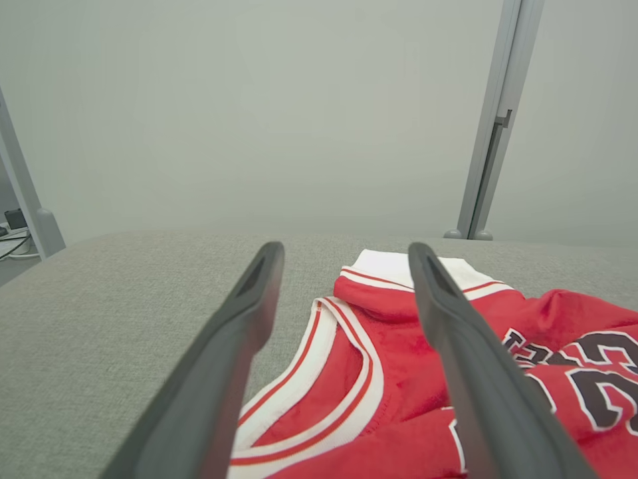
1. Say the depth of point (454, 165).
65.9 centimeters
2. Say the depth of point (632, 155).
59.2 centimeters
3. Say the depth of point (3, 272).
102.9 centimeters
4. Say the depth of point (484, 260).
36.9 centimeters
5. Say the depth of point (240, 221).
79.7 centimeters
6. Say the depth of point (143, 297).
33.1 centimeters
